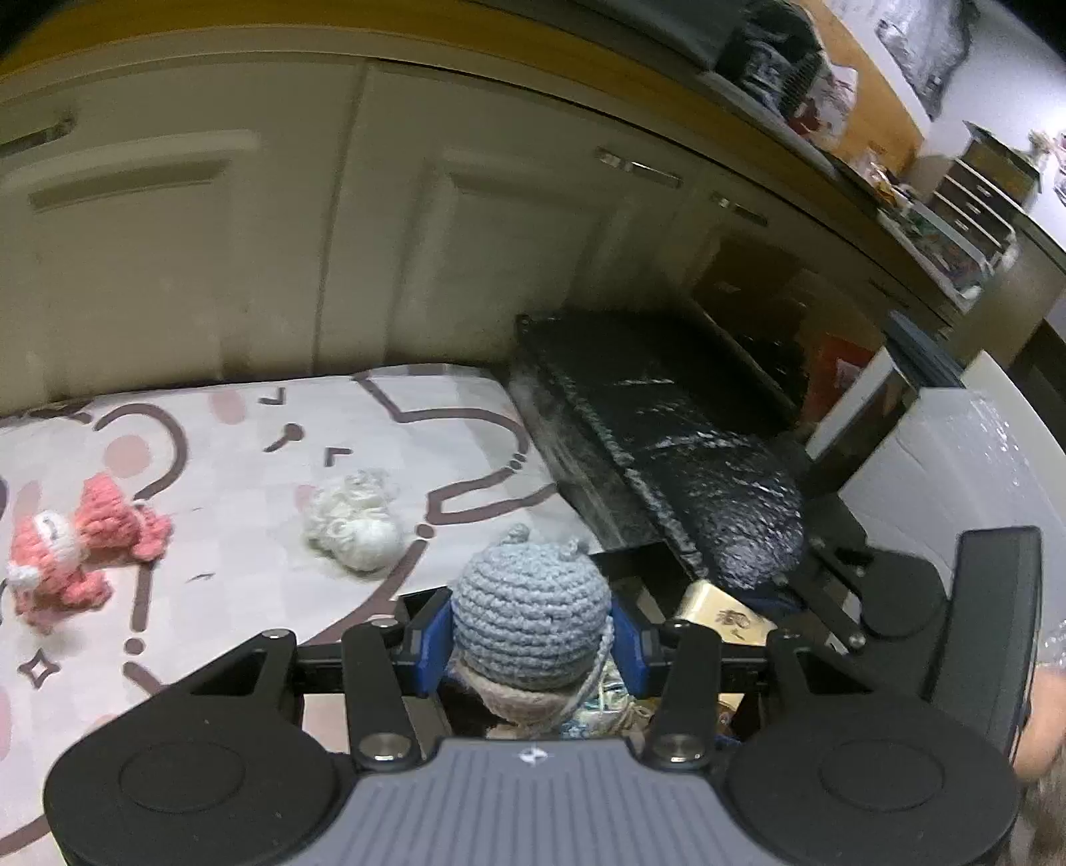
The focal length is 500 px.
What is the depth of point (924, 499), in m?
0.363
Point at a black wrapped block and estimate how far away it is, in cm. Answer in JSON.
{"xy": [666, 433], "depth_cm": 41.3}
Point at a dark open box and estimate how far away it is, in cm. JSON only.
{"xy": [633, 558], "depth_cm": 35.1}
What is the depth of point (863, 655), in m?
0.167
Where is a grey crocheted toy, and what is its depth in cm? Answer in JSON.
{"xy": [529, 615], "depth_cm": 12.4}
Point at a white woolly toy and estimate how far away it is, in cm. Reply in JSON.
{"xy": [352, 516], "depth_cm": 31.0}
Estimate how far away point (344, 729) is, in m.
0.248
